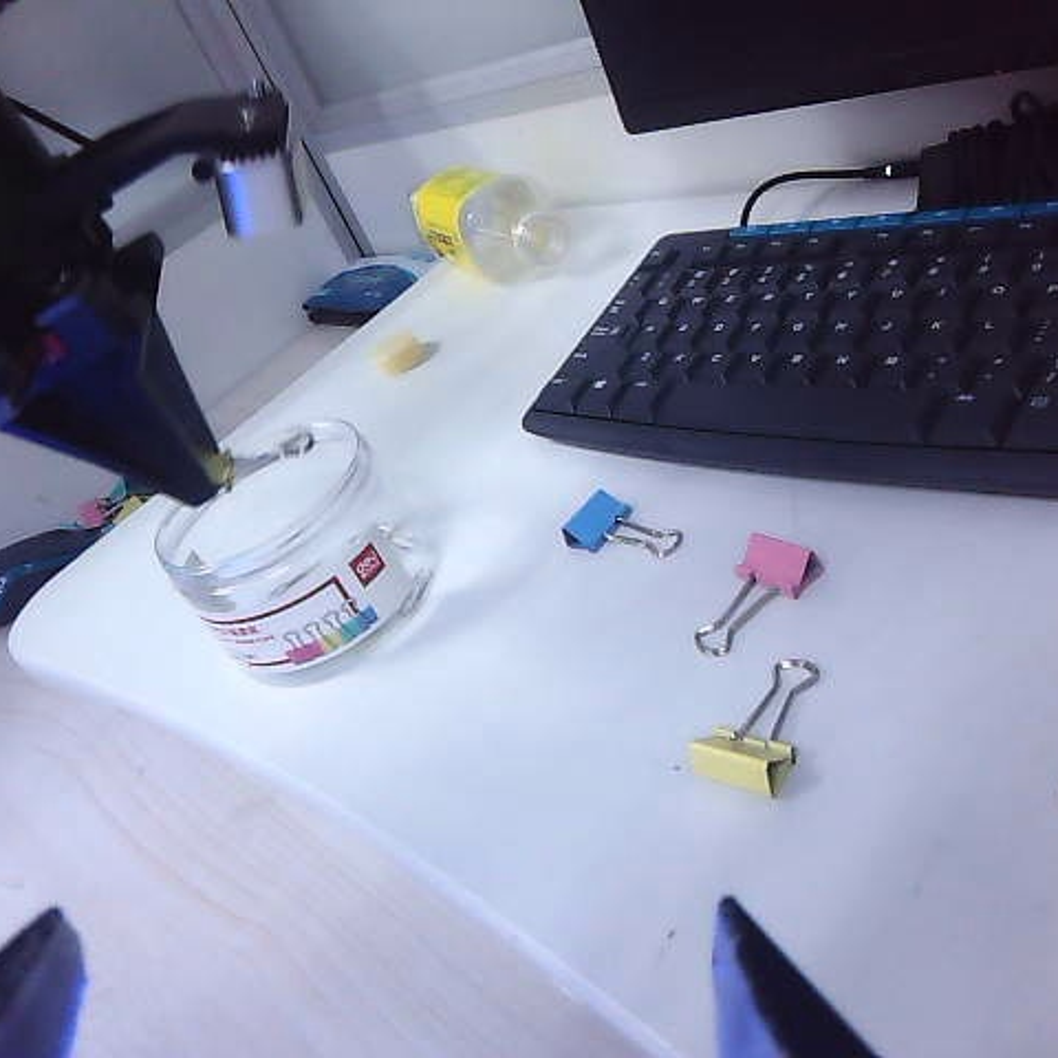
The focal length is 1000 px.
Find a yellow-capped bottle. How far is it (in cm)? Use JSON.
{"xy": [479, 219], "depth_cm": 64.3}
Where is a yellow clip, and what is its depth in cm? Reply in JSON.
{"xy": [735, 759], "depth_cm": 28.3}
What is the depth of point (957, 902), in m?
0.237
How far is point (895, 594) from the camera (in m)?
0.318
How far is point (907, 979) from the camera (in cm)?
22.9
